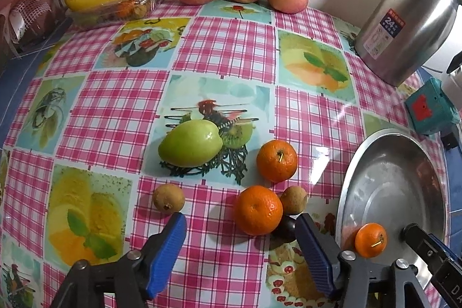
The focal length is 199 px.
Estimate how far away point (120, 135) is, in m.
0.179
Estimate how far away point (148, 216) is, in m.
0.162
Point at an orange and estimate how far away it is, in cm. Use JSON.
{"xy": [258, 210], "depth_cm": 14.5}
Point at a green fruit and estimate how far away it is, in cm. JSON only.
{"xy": [190, 143], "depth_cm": 15.2}
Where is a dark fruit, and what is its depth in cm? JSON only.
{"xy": [286, 227], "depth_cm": 15.4}
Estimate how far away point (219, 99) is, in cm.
20.5
